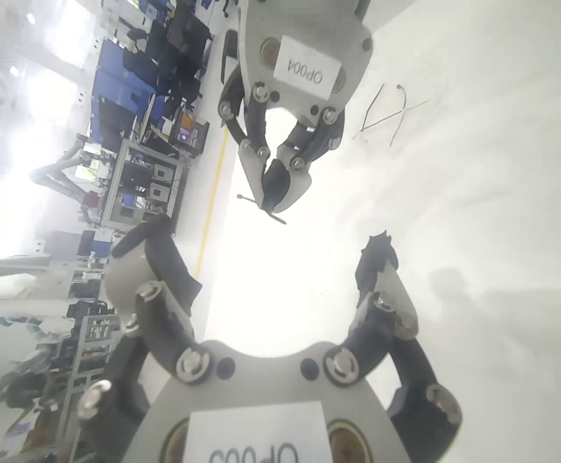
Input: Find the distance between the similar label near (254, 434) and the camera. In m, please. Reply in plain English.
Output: The camera is 0.05m from the similar label near (254, 434).
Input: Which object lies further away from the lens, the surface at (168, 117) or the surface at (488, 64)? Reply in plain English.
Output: The surface at (168, 117) is the more distant one.
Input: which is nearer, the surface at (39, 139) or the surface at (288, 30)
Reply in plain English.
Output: The surface at (288, 30), it seems.
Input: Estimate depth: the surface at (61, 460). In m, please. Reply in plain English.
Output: 2.49m, roughly.
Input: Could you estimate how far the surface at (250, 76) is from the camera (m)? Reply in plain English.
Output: Estimated at 0.10m.
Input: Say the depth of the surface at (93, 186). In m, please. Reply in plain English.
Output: About 3.22m from the camera.
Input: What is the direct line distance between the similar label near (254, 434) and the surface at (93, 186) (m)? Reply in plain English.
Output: Looks like 4.38m.
